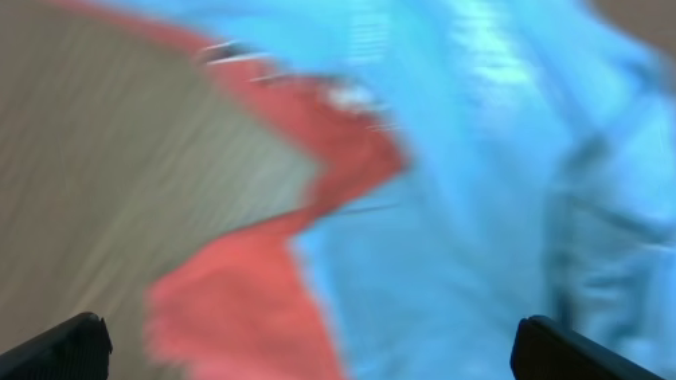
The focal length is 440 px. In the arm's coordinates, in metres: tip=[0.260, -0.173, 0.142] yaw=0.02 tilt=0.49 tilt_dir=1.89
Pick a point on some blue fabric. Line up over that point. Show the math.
Blue fabric: pixel (539, 218)
Spot straight below the gripper: (354, 250)
Error right in the picture ~ 0.096 m
Error up in the picture ~ 0.019 m
Picture right, in the arm's axes = (cos(yaw), sin(yaw)) = (cos(0.02), sin(0.02)) = (1.000, 0.020)
Picture up, in the arm's axes = (-sin(yaw), cos(yaw)) = (-0.020, 1.000)
Move = error right * picture right + error up * picture up = 0.096 * (1.000, 0.020) + 0.019 * (-0.020, 1.000) = (0.096, 0.021) m
Goal = tip + move = (0.260, -0.173) + (0.096, 0.021) = (0.356, -0.152) m
Length of the move = sqrt(0.096**2 + 0.021**2) = 0.098 m
Lined up already (within 0.02 m)? 0.098 >= 0.02, so no
